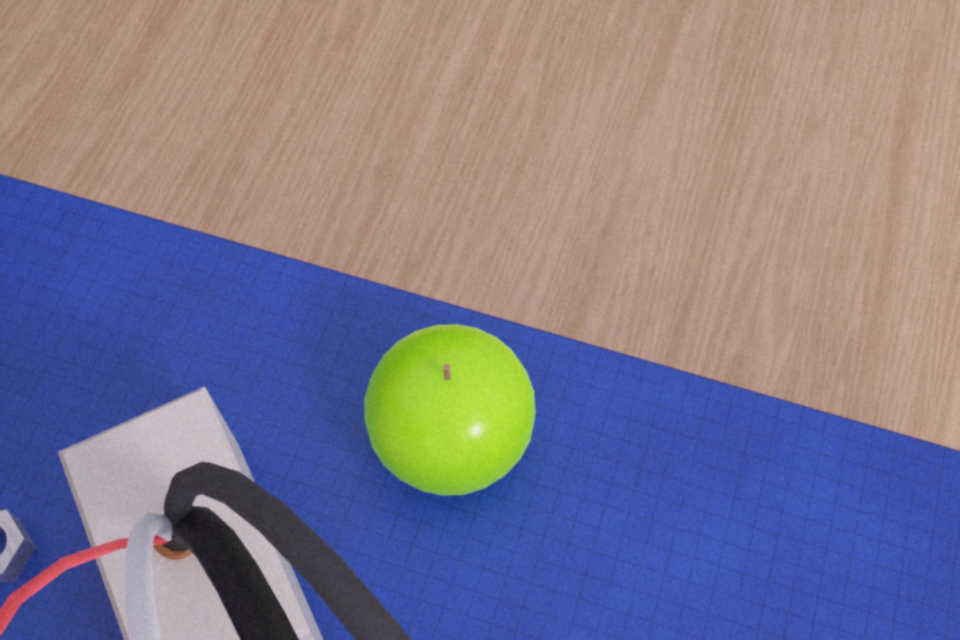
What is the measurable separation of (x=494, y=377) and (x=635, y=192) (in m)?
1.001

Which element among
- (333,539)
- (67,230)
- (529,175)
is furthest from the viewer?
(529,175)

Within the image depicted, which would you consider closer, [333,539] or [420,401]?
[420,401]

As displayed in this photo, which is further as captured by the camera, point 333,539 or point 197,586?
point 333,539

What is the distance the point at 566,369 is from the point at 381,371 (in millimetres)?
95

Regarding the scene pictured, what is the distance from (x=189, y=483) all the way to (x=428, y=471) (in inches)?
5.34

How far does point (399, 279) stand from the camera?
1.317 m

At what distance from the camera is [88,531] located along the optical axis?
1.233 ft

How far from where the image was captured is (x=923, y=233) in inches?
52.91

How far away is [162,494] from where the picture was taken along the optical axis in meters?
0.381

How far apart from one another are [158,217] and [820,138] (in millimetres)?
860

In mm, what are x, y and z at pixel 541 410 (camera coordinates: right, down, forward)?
(27, 39, 465)

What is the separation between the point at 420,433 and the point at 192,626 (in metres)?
0.104

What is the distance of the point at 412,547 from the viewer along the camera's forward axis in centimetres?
43.8

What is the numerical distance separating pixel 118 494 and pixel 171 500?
71 mm

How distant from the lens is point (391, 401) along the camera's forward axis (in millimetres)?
406

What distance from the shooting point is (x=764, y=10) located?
150.9cm

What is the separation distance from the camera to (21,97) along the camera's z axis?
1.444m

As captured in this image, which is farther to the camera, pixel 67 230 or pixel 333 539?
pixel 67 230

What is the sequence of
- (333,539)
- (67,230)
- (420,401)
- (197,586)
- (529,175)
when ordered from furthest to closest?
(529,175) → (67,230) → (333,539) → (420,401) → (197,586)

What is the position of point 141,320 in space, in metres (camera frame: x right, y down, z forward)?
(-0.153, 0.000, 0.485)

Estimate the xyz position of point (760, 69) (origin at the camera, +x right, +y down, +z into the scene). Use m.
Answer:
(0.381, -0.340, 1.462)

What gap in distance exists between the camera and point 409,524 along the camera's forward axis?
443 mm
